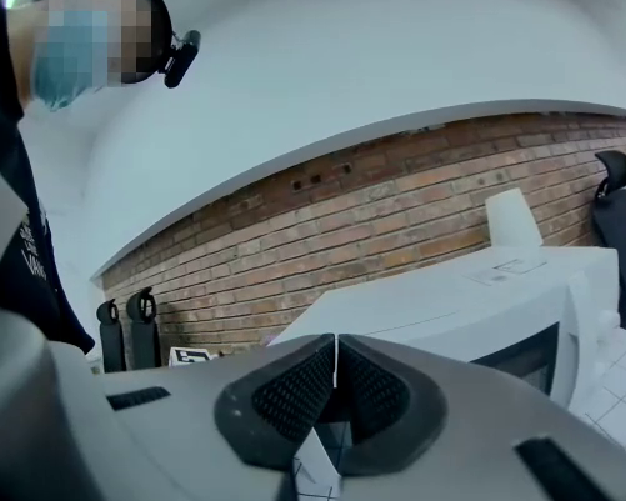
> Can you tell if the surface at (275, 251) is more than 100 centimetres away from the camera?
no
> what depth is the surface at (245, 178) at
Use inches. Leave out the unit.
25.4
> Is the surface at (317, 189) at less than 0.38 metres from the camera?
no
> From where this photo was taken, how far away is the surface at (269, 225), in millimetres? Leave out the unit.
731
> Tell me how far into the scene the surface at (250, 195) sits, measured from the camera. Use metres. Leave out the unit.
0.755
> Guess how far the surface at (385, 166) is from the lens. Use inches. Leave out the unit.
23.2
